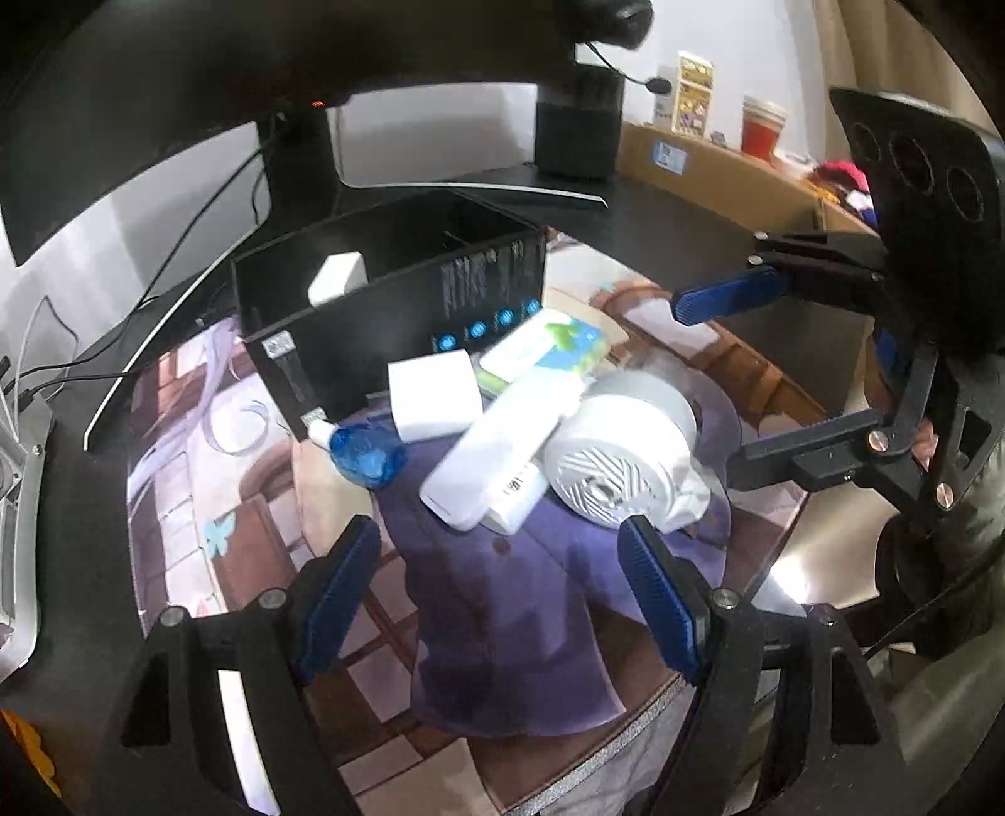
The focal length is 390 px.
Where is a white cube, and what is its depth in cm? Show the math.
Position in the image: (434, 395)
Edge pixels: (390, 405), (478, 387)
Apparent size = √((478 - 390)² + (405 - 387)²) = 90 px
Actual size ≈ 4.3 cm
Depth = focal length · actual size / apparent size = 390 · 4.3 / 90 = 18.6 cm
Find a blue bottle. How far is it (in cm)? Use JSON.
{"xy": [361, 452], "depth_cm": 17.5}
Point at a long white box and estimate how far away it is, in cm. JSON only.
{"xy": [502, 445], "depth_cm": 16.2}
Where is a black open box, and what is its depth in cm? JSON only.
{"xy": [402, 301], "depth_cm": 18.2}
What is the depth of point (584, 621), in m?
0.138
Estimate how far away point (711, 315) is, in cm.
15.1
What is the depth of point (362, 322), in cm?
17.4
